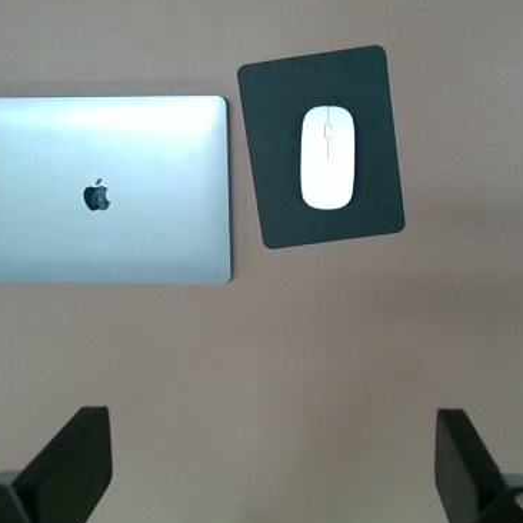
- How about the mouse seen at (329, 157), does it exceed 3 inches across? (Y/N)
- N
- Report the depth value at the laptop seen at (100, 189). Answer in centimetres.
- Approx. 62.8 centimetres
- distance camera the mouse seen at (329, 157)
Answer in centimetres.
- Approx. 60.0 centimetres
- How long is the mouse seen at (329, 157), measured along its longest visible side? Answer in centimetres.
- Approx. 11.2 centimetres
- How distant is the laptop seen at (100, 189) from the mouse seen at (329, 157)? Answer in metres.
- Approx. 0.262 metres
